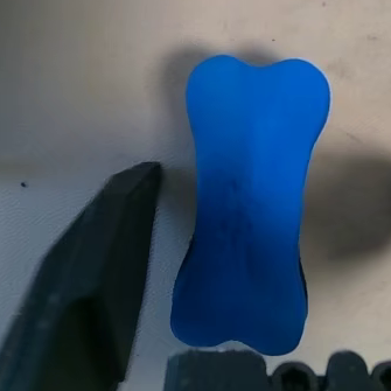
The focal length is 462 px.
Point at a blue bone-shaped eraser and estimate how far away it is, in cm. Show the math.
Location: (248, 209)
Endpoints: (231, 339), (261, 65)
Apparent size = √((261 - 231)² + (339 - 65)²) = 276 px
True size ≈ 6.8 cm
Depth = focal length × true size / apparent size = 462 × 6.8 / 276 = 11.4 cm
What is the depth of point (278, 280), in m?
0.113
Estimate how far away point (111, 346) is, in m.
0.085
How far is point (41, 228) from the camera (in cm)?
13.0
